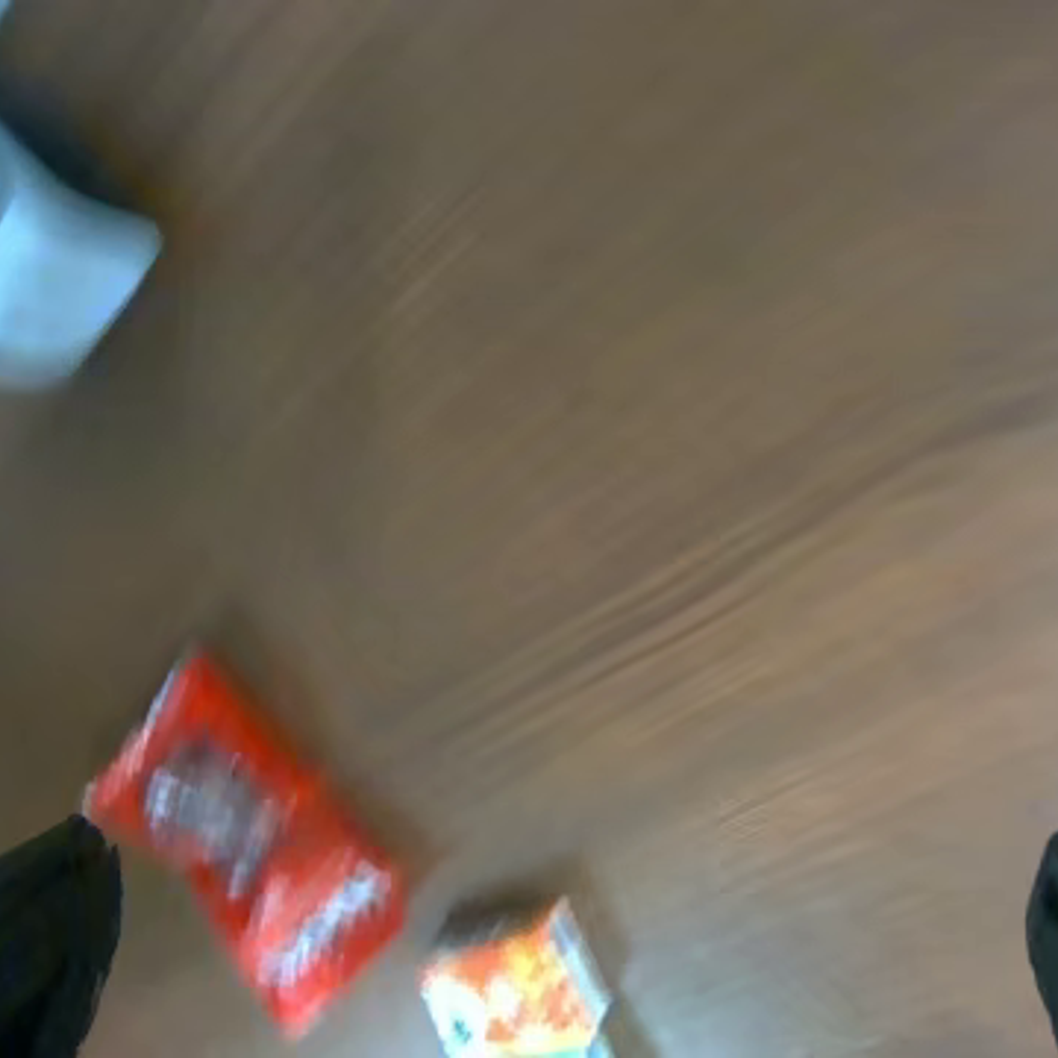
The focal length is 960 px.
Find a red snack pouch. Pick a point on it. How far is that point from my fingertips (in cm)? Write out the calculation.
Where the fingertips would meet: pixel (568, 876), depth ~ 9.5 cm
Red snack pouch: pixel (204, 794), depth ~ 45.7 cm
Ahead = object depth - fingertip depth = 45.7 - 9.5 = 36.2 cm
Right of the fingertips ~ -17.6 cm
Down from the fingertips ~ 9.4 cm
Total distance = sqrt(ahead**2 + right**2 + down**2) = sqrt(36.2**2 + (-17.6)**2 + 9.4**2) = 41.3 cm
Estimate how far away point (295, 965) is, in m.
0.454
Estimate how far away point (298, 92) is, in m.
0.399
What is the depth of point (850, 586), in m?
0.350
